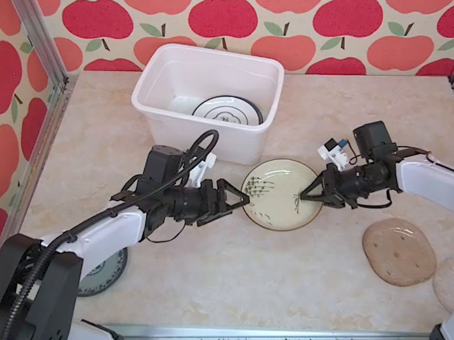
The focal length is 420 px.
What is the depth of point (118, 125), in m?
1.132
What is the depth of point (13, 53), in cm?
104.9
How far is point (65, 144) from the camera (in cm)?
110.0
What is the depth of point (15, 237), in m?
0.479
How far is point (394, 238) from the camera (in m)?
0.925
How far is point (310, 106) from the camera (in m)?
1.169
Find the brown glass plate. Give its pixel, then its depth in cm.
(397, 250), 90.8 cm
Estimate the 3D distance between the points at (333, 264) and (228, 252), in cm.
22.5
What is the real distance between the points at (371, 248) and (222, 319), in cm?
35.0
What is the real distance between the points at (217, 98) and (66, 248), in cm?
67.1
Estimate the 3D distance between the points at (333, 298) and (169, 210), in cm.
38.6
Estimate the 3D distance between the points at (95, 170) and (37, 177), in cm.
14.3
